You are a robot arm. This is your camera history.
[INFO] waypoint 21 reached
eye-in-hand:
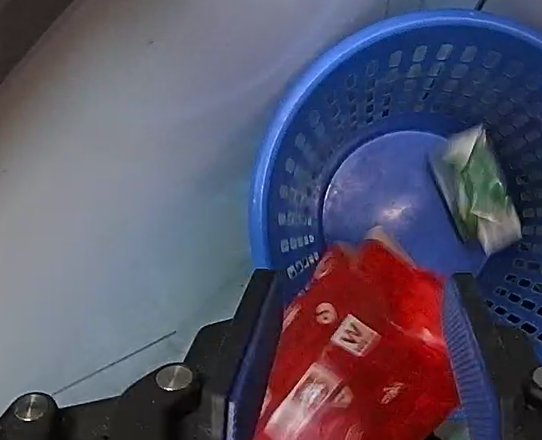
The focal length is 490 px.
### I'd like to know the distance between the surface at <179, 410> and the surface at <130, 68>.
around 11.0 centimeters

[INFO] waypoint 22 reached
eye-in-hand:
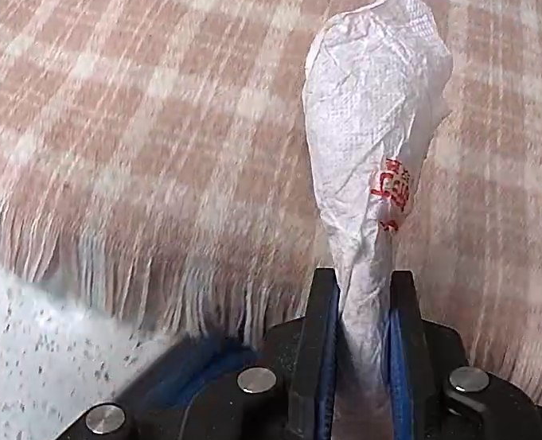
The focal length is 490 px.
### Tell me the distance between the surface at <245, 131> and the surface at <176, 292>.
around 6.4 centimeters

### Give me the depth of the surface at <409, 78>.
around 10.5 centimeters

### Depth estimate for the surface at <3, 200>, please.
around 15.8 centimeters

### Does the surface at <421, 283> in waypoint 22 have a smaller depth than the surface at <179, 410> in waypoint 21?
no

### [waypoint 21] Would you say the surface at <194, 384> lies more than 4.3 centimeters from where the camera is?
yes

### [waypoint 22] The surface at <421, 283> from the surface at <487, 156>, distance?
around 6.2 centimeters

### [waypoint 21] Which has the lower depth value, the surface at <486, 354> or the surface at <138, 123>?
the surface at <486, 354>

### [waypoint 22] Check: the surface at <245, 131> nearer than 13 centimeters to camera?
no

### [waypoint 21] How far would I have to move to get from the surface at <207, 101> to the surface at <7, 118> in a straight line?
around 10.4 centimeters

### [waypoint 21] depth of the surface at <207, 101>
around 20.9 centimeters

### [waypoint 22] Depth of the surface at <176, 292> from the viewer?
around 16.2 centimeters

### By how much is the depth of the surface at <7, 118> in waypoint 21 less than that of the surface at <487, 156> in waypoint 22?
6.1 centimeters

